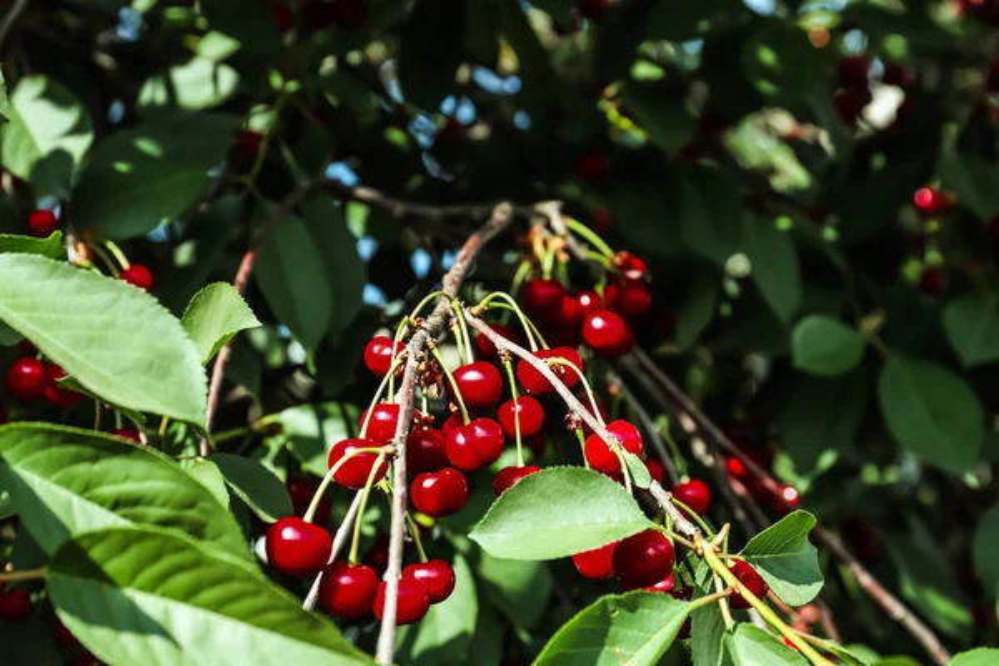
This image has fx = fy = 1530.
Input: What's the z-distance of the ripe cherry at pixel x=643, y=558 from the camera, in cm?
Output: Somewhere near 48.2 cm.
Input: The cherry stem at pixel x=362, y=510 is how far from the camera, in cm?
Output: The depth is 46.7 cm.
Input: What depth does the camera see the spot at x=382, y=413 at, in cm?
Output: Roughly 51.0 cm from the viewpoint.
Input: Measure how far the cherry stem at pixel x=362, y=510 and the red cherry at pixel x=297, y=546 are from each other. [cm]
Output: About 2.8 cm, straight-line.
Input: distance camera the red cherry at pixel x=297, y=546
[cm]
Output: 47.8 cm from the camera.
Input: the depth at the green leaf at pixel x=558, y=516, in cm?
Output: Maybe 46.5 cm.
